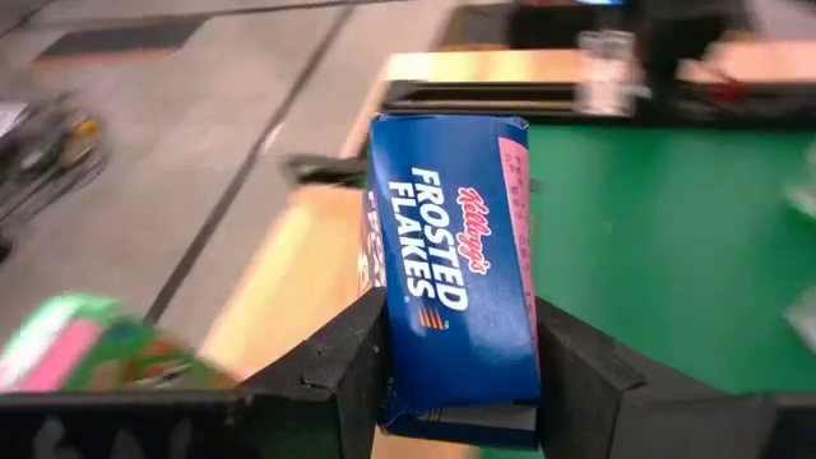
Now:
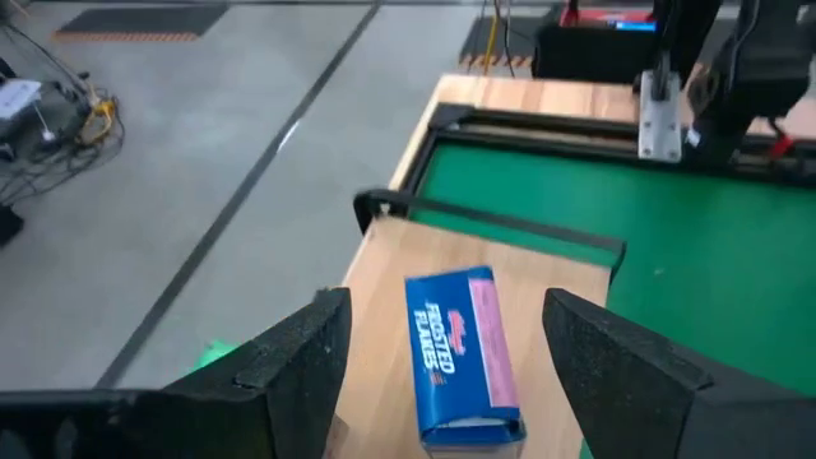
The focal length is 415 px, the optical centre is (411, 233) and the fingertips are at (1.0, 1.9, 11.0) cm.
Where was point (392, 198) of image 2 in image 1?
[327, 164]
